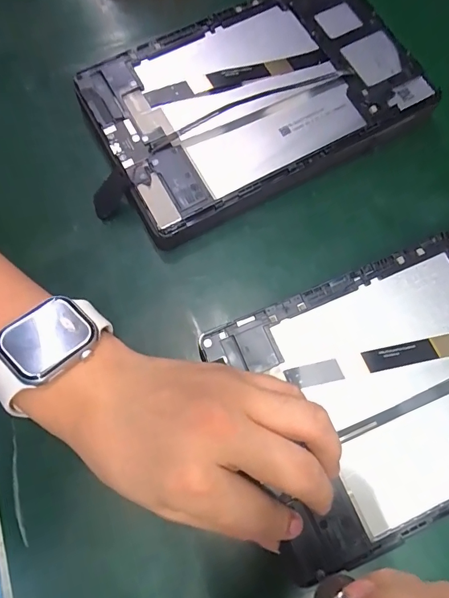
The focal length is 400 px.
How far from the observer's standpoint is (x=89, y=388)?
0.210 m

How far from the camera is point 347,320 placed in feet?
0.835

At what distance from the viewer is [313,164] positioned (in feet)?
0.949

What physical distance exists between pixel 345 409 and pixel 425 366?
0.058 meters

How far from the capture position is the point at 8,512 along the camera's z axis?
246 mm

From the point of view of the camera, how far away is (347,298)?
260 mm

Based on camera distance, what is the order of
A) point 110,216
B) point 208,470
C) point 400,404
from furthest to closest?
1. point 110,216
2. point 400,404
3. point 208,470

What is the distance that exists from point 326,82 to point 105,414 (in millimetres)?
280

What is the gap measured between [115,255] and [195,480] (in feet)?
0.588

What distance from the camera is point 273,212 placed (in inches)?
11.98

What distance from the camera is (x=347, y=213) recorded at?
0.312 m

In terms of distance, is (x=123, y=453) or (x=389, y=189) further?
(x=389, y=189)

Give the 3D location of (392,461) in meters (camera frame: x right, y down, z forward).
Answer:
(0.099, 0.096, 0.234)

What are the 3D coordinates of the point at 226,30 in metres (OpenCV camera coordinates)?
(0.001, -0.213, 0.315)

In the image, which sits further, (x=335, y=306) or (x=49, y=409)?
(x=335, y=306)

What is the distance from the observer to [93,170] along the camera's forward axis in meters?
0.371

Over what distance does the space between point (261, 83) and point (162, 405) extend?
0.810 ft

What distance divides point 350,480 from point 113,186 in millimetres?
245

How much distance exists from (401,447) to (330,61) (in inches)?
10.97

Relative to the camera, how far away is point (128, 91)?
0.294m

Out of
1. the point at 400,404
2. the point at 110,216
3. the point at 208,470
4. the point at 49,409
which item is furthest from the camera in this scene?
the point at 110,216

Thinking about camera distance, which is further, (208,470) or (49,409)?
(49,409)

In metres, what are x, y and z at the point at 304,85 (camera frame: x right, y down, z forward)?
(0.061, -0.162, 0.301)
